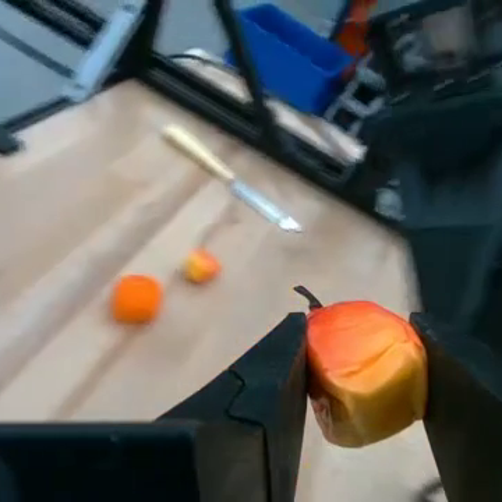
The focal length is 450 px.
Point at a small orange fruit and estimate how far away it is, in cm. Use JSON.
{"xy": [363, 370], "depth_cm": 8.8}
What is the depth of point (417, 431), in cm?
43.8
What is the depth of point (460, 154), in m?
0.151
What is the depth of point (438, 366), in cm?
8.5
